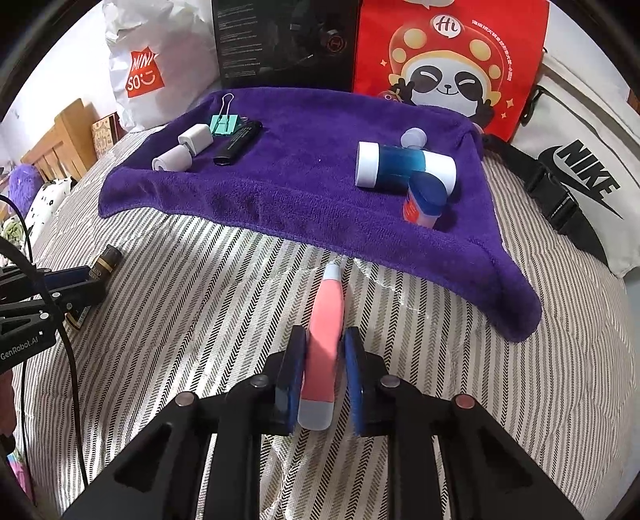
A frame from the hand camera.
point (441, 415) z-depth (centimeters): 6.3
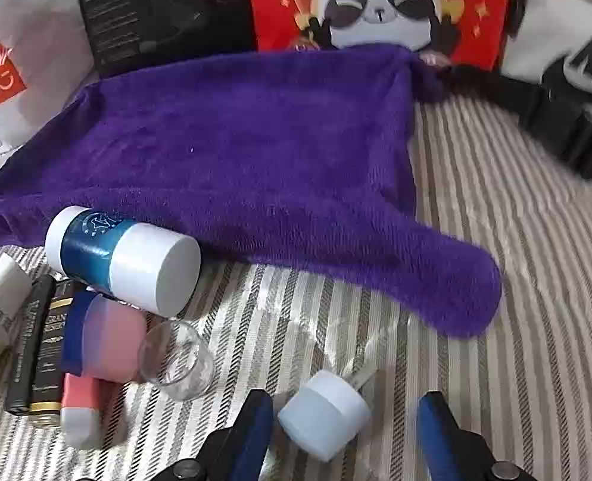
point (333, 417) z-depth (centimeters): 9.8
